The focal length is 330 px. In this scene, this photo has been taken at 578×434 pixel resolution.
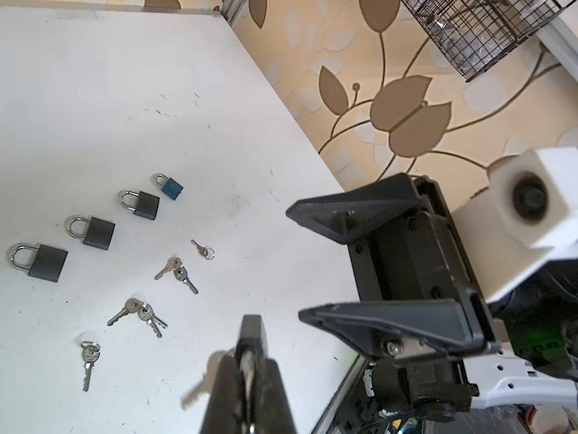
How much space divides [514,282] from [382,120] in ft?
1.935

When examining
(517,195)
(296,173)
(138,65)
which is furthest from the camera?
(296,173)

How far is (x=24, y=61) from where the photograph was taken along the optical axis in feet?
1.328

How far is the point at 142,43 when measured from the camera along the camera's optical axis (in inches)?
21.91

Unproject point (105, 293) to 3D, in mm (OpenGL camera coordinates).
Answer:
(-211, -81, -361)

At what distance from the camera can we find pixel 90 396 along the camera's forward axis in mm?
317

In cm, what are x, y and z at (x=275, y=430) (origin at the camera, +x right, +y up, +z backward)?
(-0.3, -4.0, -7.1)

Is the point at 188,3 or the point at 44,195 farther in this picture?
the point at 188,3

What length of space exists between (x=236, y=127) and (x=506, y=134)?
479mm

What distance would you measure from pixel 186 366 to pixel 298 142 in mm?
476

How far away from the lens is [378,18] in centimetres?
65.1

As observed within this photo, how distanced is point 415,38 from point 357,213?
55.6cm

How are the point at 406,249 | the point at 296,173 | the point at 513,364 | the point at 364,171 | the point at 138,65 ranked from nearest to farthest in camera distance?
the point at 406,249 < the point at 513,364 < the point at 138,65 < the point at 296,173 < the point at 364,171

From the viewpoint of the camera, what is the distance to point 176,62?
593 millimetres

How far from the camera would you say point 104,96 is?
1.517 feet

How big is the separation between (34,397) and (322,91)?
716mm

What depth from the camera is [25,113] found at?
1.246 ft

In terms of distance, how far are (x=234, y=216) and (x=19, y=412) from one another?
0.329 meters

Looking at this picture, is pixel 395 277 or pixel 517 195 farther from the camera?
pixel 395 277

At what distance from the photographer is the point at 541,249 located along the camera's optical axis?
16.2cm

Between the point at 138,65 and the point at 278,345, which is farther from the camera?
the point at 138,65

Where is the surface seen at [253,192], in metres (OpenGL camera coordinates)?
(-0.064, 0.041, -0.570)

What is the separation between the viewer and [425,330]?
0.589 feet
